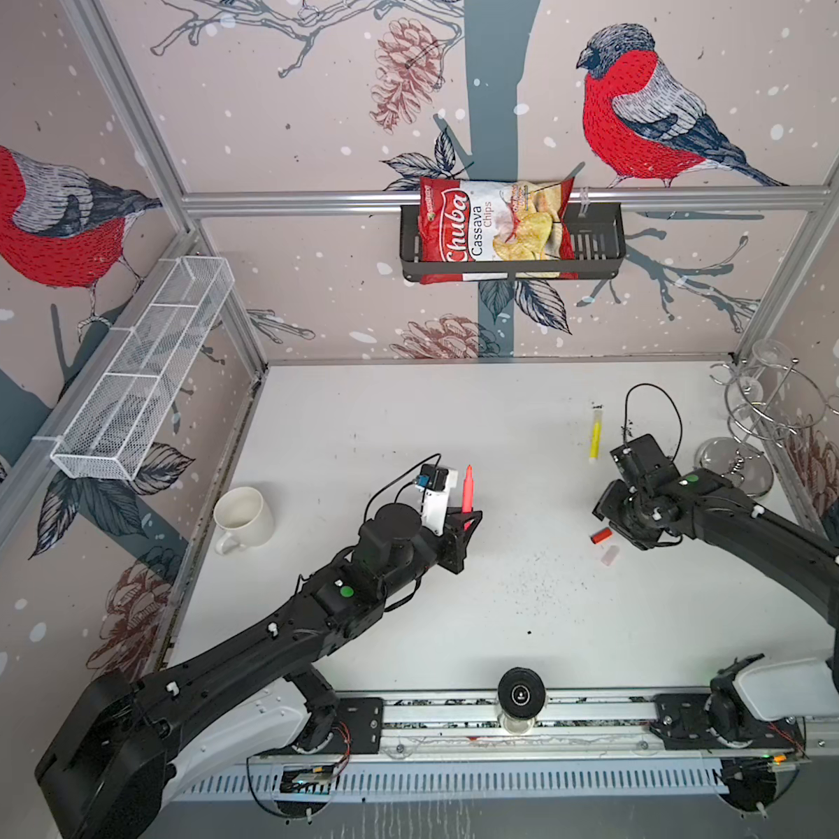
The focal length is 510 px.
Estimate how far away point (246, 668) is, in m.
0.484
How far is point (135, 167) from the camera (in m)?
0.862
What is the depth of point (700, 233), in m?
1.036
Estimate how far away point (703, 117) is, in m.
0.871
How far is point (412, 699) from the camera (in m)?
0.779
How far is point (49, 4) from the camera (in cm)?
68.4
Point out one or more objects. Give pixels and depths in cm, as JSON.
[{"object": "white ceramic mug", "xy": [244, 517], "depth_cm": 89.4}, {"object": "red cassava chips bag", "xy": [461, 219], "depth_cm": 89.1}, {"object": "chrome spiral glass holder", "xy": [774, 403], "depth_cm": 115.2}, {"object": "white wire mesh shelf", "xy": [108, 439], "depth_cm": 70.7}, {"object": "black round knob on rail", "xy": [521, 692], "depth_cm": 67.2}, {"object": "aluminium frame crossbar", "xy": [192, 201], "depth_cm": 93.7}]
